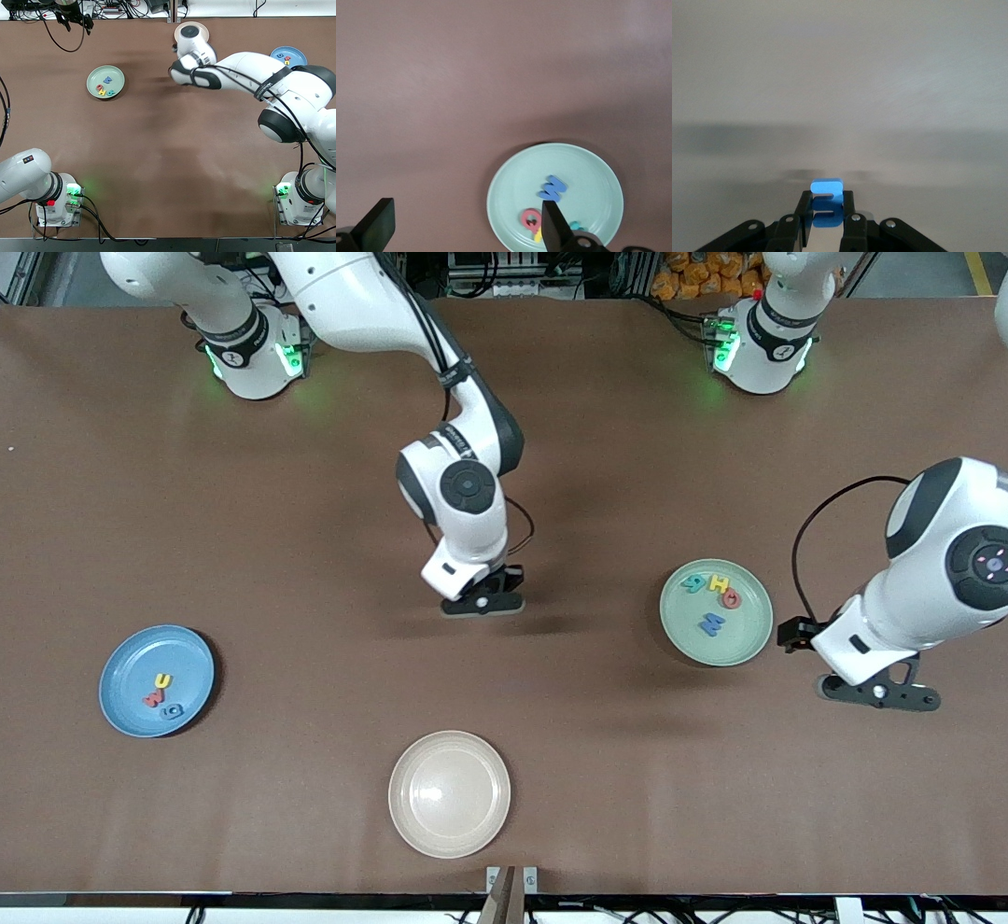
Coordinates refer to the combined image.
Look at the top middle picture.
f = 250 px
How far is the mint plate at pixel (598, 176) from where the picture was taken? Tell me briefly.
About 37.6 centimeters from the camera.

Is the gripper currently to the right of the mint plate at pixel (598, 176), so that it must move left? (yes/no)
no

